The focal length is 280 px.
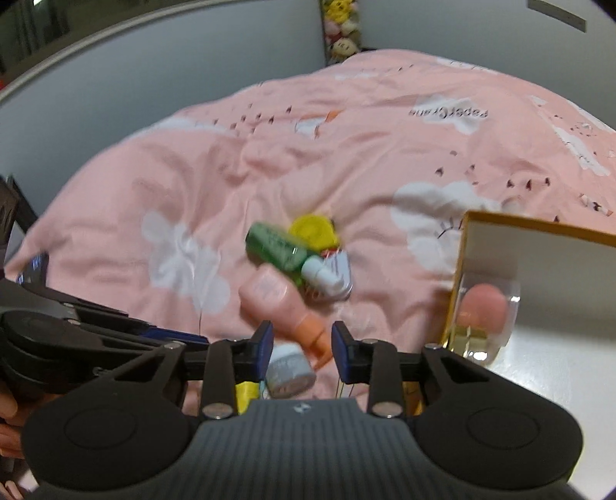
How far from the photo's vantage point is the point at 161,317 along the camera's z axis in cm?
23.2

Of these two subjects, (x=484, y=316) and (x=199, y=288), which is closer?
(x=484, y=316)

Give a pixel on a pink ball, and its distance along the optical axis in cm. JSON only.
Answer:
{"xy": [482, 307], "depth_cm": 21.3}

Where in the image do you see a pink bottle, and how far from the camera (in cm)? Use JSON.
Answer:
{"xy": [269, 296], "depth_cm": 25.0}

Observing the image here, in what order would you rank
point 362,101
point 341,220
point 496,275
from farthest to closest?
1. point 362,101
2. point 341,220
3. point 496,275

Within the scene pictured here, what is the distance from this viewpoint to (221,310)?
0.27 meters

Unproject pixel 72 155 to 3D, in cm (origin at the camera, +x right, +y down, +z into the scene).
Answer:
(-95.5, -42.6, 84.9)

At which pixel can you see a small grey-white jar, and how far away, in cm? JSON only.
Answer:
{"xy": [289, 369], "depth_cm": 22.3}

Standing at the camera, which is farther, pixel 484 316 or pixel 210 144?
pixel 210 144

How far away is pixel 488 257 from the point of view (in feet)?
0.73

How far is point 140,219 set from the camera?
269 mm

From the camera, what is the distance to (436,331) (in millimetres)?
235

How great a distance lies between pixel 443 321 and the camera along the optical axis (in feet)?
0.78

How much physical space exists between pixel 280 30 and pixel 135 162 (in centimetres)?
169.8

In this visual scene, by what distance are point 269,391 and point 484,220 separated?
0.23m

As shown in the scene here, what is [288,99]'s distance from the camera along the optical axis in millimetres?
604

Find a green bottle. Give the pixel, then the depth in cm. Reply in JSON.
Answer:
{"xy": [275, 246], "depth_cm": 27.5}

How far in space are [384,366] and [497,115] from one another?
0.58 m

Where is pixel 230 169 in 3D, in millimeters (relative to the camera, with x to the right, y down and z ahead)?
(-102, -124, 379)

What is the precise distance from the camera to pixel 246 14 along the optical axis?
3.754 feet

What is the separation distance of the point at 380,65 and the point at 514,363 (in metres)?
0.94

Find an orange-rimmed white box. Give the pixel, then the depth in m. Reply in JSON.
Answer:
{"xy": [539, 250], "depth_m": 0.185}
